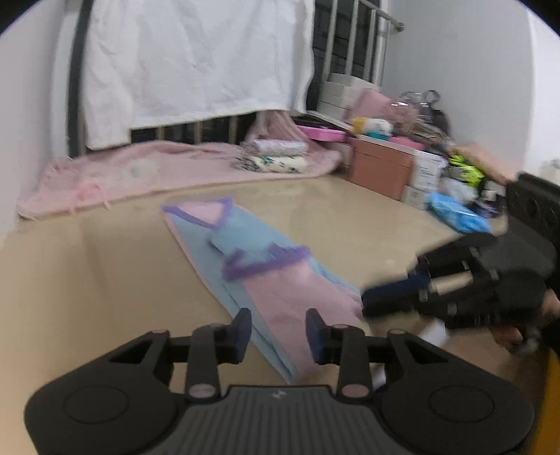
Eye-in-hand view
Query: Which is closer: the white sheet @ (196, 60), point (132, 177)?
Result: point (132, 177)
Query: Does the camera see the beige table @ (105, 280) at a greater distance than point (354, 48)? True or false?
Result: false
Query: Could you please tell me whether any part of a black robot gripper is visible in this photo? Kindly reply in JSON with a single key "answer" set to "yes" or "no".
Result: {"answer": "yes"}
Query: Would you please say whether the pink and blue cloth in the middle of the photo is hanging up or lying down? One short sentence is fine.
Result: The pink and blue cloth is lying down.
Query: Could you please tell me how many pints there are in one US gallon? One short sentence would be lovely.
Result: There are eight US pints in one US gallon.
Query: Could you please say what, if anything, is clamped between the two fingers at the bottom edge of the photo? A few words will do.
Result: Nothing that I can see
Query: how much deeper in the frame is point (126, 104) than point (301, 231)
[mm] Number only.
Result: 152
